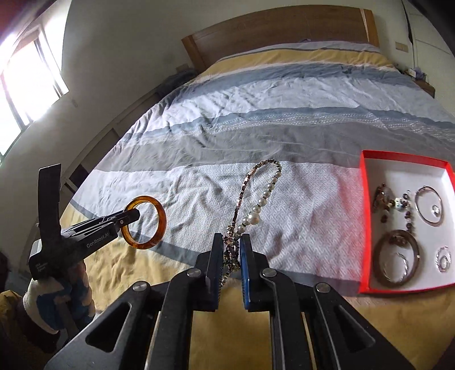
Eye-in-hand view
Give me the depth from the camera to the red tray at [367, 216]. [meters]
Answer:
Roughly 0.166 m.
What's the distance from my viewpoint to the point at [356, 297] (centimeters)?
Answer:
Roughly 13.3 cm.
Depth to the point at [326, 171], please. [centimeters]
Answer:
Roughly 25.1 cm.
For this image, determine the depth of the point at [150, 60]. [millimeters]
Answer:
Roughly 1366 mm.
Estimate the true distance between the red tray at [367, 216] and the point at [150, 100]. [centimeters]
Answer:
Roughly 200.8 cm.
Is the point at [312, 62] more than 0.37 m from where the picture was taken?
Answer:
Yes.
